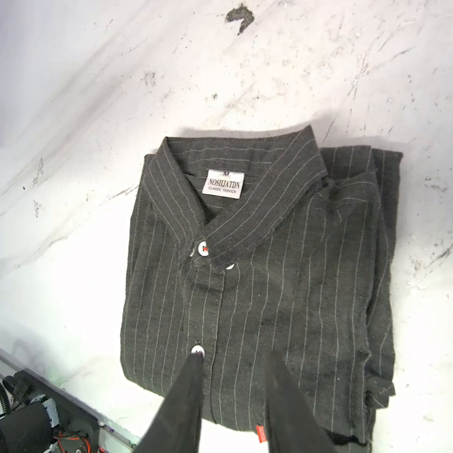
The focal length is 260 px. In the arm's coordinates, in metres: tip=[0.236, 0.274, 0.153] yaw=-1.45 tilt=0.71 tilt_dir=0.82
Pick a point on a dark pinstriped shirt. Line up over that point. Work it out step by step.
Dark pinstriped shirt: at (306, 234)
Spot straight below the gripper: (297, 301)
Offset right in the image ≈ 0.009 m
Offset up in the image ≈ 0.045 m
Image right, in the arm's axes = (cos(yaw), sin(yaw)) = (cos(-1.45), sin(-1.45)) = (0.121, -0.993)
Image up, in the arm's axes = (-sin(yaw), cos(yaw)) = (0.993, 0.121)
Move = offset right * image right + offset up * image up = 0.009 * (0.121, -0.993) + 0.045 * (0.993, 0.121) = (0.046, -0.003) m
New position = tip + move = (0.236, 0.274) + (0.046, -0.003) = (0.282, 0.271) m
Distance to move = sqrt(0.046^2 + (-0.003)^2) = 0.046 m
Already lined up (within 0.02 m)? 0.046 >= 0.02, so no
